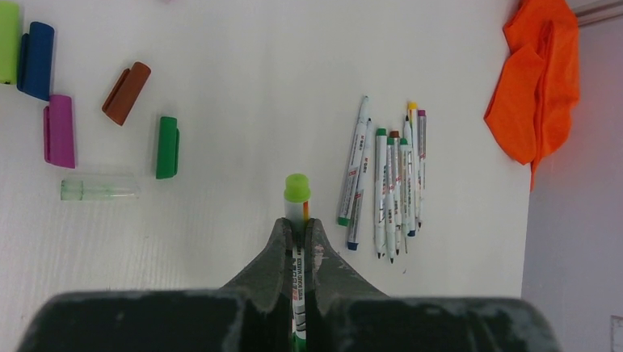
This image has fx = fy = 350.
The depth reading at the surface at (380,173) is 35.8 centimetres.
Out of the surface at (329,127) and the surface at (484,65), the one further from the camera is the surface at (484,65).
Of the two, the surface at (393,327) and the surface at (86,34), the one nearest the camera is the surface at (393,327).
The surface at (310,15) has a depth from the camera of 31.0 centimetres.
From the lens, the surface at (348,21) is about 33.7 centimetres away.
